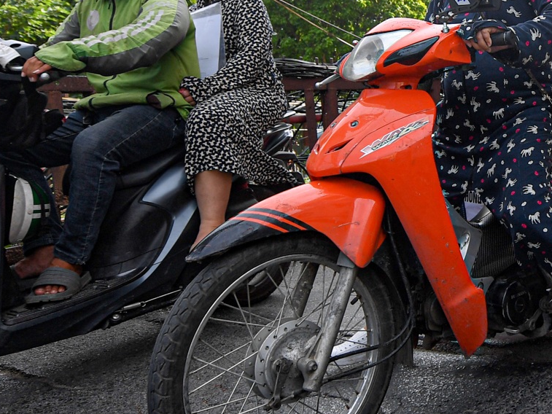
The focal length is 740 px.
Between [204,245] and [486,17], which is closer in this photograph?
[204,245]

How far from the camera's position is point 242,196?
138 inches

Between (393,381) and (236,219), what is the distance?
1.14 meters

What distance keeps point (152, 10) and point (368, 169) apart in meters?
1.50

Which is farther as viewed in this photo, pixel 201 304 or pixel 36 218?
pixel 36 218

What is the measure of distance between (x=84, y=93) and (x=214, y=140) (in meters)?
1.57

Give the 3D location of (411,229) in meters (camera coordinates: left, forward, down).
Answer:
(-0.40, 2.13, 0.06)

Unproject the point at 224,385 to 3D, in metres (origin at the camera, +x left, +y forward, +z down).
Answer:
(0.13, 2.39, 0.53)

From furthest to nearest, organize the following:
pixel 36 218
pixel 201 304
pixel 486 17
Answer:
pixel 36 218 → pixel 486 17 → pixel 201 304

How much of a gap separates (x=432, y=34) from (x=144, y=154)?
1.46m

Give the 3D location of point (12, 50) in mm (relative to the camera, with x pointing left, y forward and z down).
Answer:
(904, 2896, -570)

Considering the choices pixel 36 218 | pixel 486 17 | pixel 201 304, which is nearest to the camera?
pixel 201 304

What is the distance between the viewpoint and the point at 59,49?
2.88m

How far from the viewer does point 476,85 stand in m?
2.51

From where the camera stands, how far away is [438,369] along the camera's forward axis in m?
2.85

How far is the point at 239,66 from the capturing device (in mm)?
3483

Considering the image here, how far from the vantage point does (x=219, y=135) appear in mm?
3266

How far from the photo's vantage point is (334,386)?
8.13 feet

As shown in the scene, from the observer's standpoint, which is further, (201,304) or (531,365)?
(531,365)

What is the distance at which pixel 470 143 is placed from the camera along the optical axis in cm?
262

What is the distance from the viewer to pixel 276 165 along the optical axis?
3.57 m

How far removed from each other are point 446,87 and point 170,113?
1.28 m

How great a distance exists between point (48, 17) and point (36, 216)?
10.1 meters
